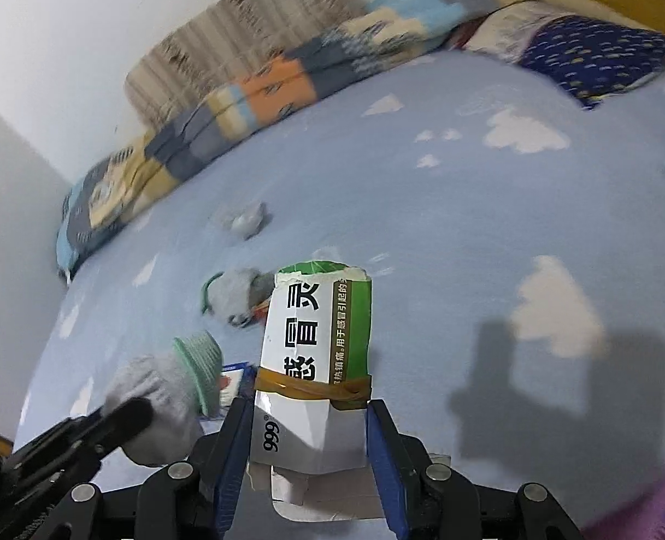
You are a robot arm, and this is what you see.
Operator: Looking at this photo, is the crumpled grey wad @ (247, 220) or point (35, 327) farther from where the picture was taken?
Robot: point (35, 327)
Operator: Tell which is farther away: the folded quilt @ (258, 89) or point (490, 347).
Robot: the folded quilt @ (258, 89)
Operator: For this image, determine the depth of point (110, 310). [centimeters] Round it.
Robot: 61 centimetres
